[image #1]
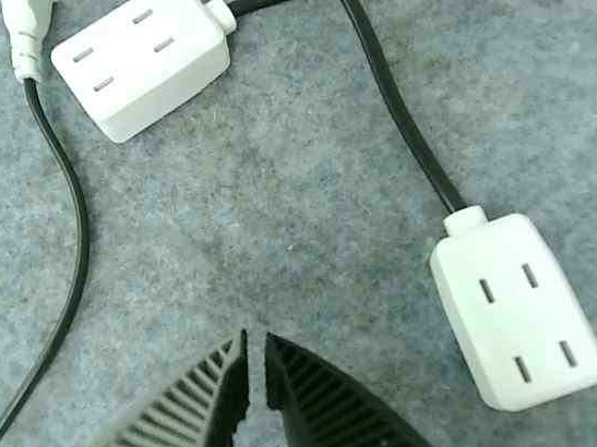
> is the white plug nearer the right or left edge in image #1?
Right.
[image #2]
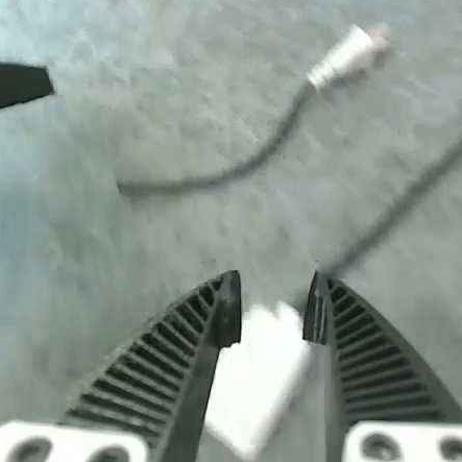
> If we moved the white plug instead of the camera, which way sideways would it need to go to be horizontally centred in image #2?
Left.
